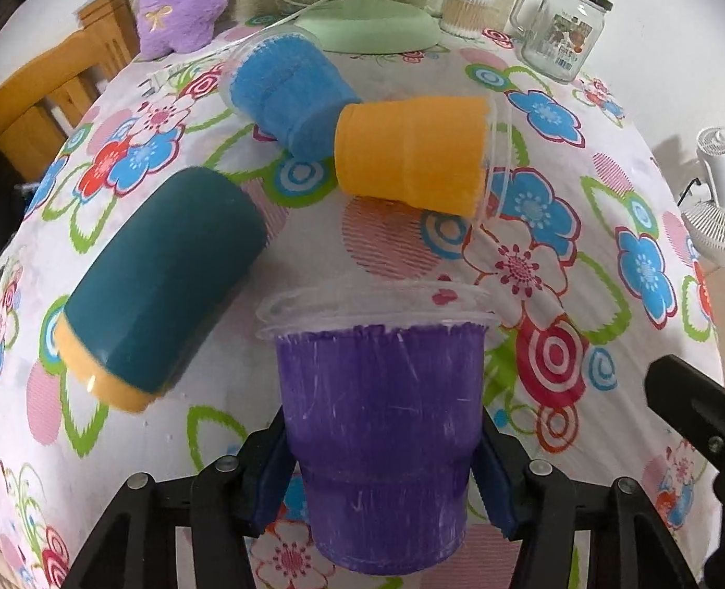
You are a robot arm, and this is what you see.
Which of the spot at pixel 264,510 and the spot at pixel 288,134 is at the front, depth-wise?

spot at pixel 264,510

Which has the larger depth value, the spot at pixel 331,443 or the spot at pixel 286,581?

spot at pixel 286,581

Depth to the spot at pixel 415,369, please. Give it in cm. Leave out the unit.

6.9

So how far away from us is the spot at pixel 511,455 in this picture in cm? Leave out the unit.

7.3

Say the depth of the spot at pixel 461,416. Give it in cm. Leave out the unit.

7.5

